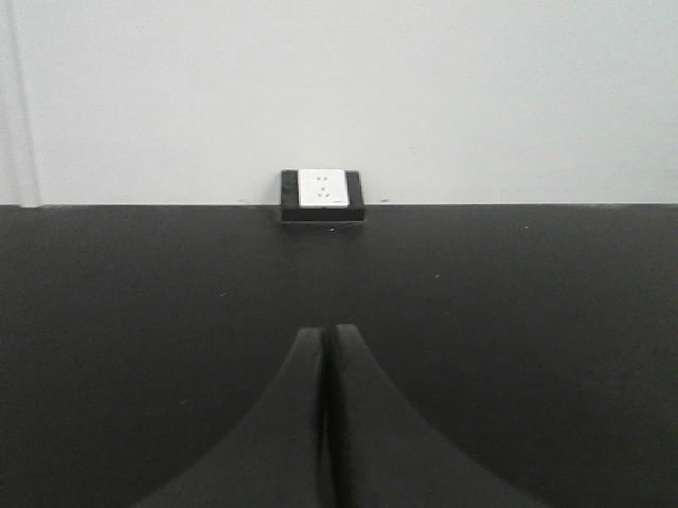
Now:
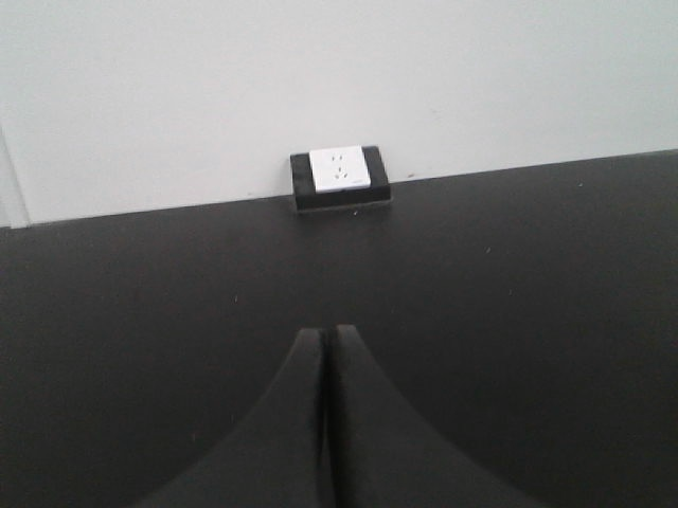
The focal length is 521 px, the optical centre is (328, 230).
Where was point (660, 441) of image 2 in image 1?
[539, 433]
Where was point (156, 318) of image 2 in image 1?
[155, 301]
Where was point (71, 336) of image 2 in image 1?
[82, 309]
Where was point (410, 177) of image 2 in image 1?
[384, 202]
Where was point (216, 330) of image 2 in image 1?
[206, 317]
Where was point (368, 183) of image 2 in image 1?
[346, 204]
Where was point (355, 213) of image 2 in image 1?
[332, 229]
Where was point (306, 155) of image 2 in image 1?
[295, 172]
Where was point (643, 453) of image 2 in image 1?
[524, 439]
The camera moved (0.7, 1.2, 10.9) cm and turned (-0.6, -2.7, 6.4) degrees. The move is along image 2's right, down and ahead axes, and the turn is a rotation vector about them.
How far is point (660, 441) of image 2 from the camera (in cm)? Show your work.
Same point in image 1: (539, 433)
Lens distortion: small
With the camera's turn undone = (539, 433) rotated by (0.6, 2.7, -6.4) degrees = (589, 404)
Disparity in x = 589 - 660 = -71 px
Pixels from centre = 589 - 328 = 261 px
Depth = (focal length × move right - pixels from centre × move ahead) / disparity = (521 × 0.7 - 261 × 10.9) / (-71) = (364.7 - 2844.9) / (-71) = -2480.2 / (-71) = 34.9 cm
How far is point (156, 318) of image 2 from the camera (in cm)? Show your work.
Same point in image 1: (155, 301)
Lens distortion: small
With the camera's turn undone = (155, 301) rotated by (0.6, 2.7, -6.4) degrees = (191, 312)
Disparity in x = 191 - 156 = 35 px
Pixels from centre = 191 - 328 = -137 px
Depth = (focal length × move right - pixels from centre × move ahead) / disparity = (521 × 0.7 - (-137) × 10.9) / 35 = (364.7 - (-1493.3)) / 35 = 1858 / 35 = 53.1 cm
